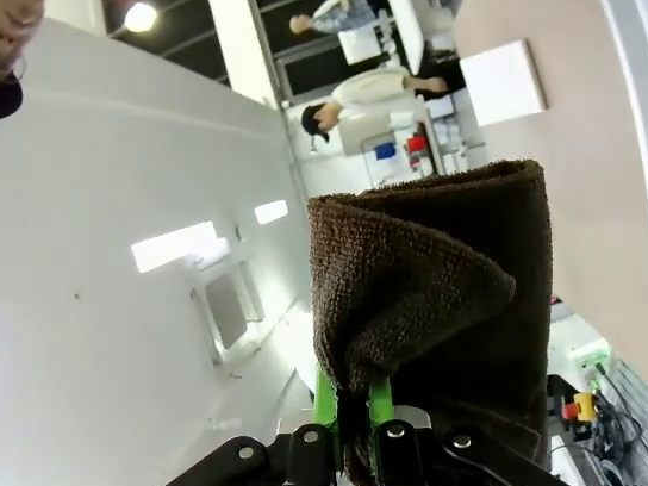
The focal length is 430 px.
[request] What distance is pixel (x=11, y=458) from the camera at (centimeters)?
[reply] About 116.5 cm.
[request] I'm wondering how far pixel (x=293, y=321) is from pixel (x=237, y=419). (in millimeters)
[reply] The distance is about 1623 mm.
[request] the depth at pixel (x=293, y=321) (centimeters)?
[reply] Looks like 432.3 cm.
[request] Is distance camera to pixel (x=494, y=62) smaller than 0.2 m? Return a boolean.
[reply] false
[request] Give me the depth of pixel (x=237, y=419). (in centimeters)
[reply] It's 278.4 cm away.
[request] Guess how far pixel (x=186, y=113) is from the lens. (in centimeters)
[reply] Close to 330.3 cm.
